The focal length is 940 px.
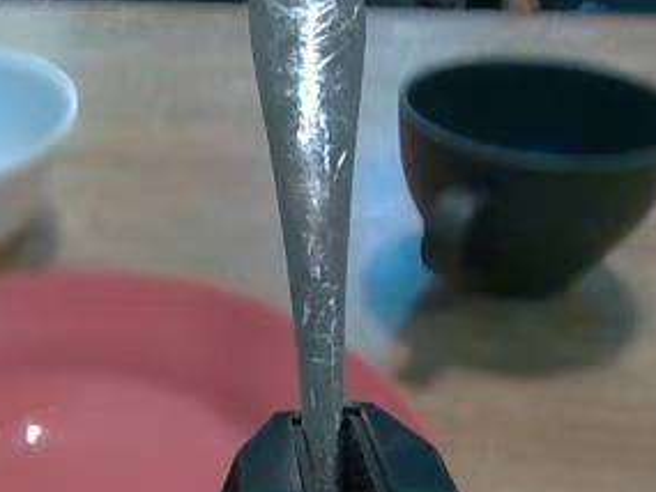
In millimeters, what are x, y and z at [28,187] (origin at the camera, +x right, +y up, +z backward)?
(-107, 21, -326)

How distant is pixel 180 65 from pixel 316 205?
443mm

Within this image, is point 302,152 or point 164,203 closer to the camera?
point 302,152

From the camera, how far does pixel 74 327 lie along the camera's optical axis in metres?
0.284

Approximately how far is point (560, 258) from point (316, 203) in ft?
0.754

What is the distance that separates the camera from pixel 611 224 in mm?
320

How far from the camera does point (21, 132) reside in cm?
38.6

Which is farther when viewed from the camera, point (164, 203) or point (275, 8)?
point (164, 203)

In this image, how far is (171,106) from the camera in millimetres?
481

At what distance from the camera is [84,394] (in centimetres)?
26.4

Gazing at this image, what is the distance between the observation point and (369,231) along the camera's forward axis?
37.2cm

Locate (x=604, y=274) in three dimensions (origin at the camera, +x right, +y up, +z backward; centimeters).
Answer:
(9.9, -1.1, -35.3)

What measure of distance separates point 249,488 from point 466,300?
25.5 centimetres

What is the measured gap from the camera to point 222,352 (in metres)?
0.276

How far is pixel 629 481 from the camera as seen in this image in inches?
10.16

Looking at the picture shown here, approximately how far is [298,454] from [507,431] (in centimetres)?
19.0

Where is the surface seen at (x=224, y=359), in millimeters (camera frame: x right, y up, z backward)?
(-31, -34, -274)

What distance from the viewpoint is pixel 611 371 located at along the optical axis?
302 mm

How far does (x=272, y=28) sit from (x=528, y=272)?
0.714 feet

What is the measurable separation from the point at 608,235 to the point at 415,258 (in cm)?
6.7
